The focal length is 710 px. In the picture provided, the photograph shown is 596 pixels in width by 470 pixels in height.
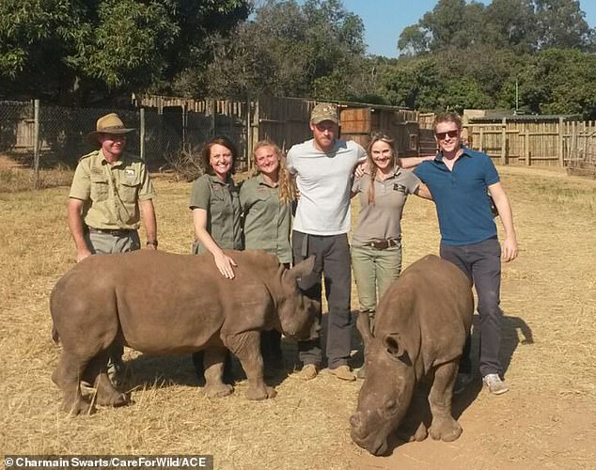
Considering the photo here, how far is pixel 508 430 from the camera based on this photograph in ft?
16.8

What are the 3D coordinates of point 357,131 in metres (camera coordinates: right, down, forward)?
(2.43, -4.23, 28.81)

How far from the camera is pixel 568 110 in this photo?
161ft

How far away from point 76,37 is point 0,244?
32.7 ft

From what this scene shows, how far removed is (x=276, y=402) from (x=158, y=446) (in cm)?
115

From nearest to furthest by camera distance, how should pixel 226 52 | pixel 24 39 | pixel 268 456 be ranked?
pixel 268 456, pixel 24 39, pixel 226 52

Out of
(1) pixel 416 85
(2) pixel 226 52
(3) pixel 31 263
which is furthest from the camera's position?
(1) pixel 416 85

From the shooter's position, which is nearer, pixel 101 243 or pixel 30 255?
pixel 101 243

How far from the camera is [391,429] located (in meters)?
4.57

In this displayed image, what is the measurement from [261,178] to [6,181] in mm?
13366

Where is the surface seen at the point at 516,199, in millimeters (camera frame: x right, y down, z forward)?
(6104, -984, 19781)

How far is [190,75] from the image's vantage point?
115 ft

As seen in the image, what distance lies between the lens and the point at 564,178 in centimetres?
2666

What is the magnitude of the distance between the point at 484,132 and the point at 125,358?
30.0 meters

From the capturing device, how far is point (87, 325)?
5.01 metres

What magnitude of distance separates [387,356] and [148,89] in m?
20.5

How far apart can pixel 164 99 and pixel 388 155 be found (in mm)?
24681

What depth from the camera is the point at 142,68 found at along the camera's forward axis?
782 inches

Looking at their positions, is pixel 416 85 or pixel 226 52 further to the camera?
pixel 416 85

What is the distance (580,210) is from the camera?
56.2ft

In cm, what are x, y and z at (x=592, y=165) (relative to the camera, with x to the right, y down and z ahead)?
(1149, -269, 2762)

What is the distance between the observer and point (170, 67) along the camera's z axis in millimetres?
23062

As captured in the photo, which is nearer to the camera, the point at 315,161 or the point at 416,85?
the point at 315,161
